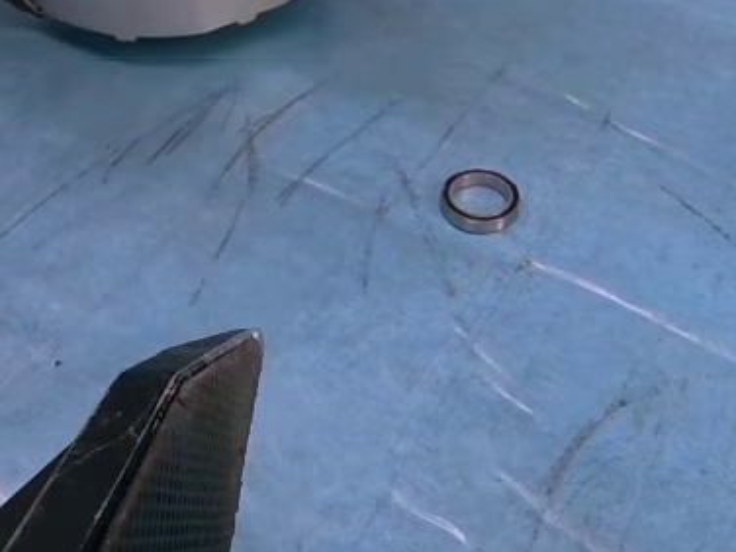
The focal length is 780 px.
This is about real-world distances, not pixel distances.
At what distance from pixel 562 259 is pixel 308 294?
6.1cm

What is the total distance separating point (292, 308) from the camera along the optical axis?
0.569 feet

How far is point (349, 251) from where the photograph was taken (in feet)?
0.60

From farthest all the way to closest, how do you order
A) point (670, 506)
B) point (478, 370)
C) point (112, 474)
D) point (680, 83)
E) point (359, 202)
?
point (680, 83), point (359, 202), point (478, 370), point (670, 506), point (112, 474)

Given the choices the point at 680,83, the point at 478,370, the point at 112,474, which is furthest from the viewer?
the point at 680,83

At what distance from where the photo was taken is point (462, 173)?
0.20 meters

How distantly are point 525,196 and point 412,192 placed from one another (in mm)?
29

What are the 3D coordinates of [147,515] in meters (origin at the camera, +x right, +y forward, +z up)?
(-0.019, 0.068, -0.021)

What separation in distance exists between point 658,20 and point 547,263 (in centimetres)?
11.7

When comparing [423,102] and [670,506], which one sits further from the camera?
[423,102]

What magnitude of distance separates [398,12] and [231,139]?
7.9 centimetres

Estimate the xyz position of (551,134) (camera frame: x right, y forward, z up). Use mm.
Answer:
(51, 211, 39)

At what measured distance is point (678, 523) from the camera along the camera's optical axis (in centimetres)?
13.9

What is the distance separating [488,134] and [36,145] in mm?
120

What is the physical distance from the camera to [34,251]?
0.19m

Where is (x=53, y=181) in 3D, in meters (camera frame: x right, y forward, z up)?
(-0.079, 0.200, 0.024)

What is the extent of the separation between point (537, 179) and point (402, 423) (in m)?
0.08

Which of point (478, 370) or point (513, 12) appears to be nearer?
point (478, 370)

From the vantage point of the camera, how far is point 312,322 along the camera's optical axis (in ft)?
0.56

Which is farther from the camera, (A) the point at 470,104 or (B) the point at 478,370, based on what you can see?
(A) the point at 470,104

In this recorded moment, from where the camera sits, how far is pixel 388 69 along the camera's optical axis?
9.10 inches

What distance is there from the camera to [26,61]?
234 millimetres

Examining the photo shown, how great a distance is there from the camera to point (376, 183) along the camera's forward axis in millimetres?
199
